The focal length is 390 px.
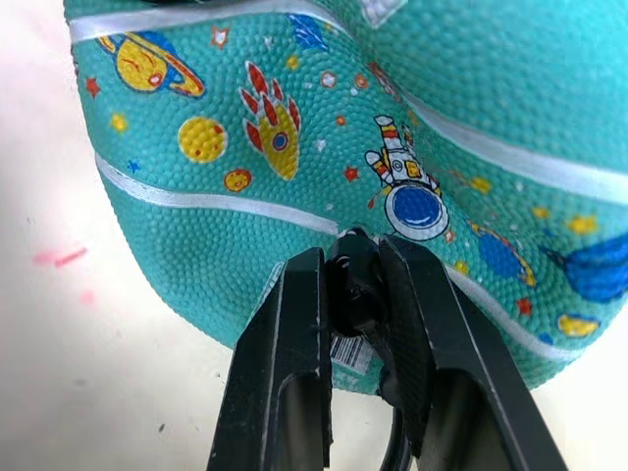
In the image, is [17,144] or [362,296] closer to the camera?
[362,296]

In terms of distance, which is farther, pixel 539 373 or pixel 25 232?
pixel 25 232

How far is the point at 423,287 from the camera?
0.072 metres

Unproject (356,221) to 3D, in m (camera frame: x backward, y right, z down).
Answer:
(-0.119, 0.013, -0.004)

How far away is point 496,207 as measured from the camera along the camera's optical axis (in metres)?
0.075

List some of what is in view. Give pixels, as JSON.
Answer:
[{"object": "needle", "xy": [350, 256]}]

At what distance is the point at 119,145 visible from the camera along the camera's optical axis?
0.305ft

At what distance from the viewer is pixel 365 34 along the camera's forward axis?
7.3 cm

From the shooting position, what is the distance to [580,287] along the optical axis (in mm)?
75

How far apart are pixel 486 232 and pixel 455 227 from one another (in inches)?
0.49

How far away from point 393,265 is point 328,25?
5.7cm

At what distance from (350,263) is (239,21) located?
62 millimetres

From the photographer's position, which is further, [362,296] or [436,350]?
[362,296]

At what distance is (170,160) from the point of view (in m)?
0.096

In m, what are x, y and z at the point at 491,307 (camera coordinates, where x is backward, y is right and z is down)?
(-0.092, 0.043, 0.018)

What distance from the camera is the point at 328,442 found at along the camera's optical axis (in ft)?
0.220

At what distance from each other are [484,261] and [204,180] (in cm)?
7.5

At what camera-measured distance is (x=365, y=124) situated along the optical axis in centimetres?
10.6
